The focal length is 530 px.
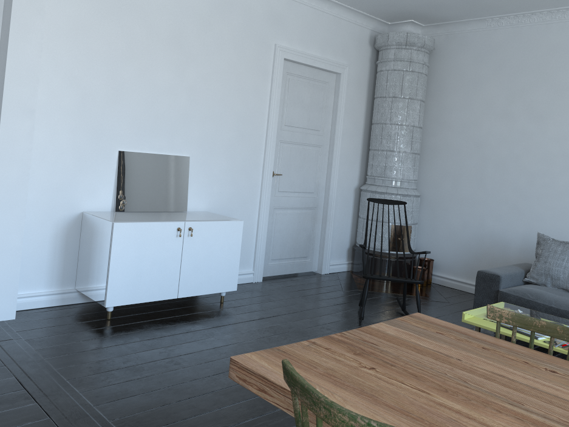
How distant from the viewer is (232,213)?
5.33 m

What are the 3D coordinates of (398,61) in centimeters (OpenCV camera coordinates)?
(133, -177, 607)

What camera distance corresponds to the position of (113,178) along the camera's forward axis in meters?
4.42

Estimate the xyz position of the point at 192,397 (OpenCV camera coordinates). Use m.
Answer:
(-0.49, 0.97, 2.99)

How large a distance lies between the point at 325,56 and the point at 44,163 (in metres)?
3.28

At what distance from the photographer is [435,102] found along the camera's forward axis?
252 inches

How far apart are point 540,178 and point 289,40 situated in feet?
9.81

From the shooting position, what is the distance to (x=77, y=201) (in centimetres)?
424

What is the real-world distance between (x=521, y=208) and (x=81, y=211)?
14.3 ft

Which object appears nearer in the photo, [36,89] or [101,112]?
[36,89]

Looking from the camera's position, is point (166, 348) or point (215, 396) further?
point (166, 348)

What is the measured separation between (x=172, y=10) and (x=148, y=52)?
45 centimetres

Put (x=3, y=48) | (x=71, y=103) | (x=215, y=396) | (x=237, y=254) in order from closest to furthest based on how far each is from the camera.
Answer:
(x=215, y=396) → (x=3, y=48) → (x=71, y=103) → (x=237, y=254)

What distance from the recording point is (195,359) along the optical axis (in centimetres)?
349

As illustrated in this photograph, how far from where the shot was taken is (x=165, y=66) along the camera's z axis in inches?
180

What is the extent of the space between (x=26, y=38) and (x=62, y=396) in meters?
2.35

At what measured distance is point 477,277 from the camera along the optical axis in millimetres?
4864

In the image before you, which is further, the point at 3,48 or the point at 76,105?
the point at 76,105

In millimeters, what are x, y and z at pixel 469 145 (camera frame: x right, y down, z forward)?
(2134, -783, 6107)

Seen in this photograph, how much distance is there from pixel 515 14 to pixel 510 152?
4.89 feet

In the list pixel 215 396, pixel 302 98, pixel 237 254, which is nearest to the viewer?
pixel 215 396

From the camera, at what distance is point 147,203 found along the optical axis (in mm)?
4618

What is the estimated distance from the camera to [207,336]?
3931 mm
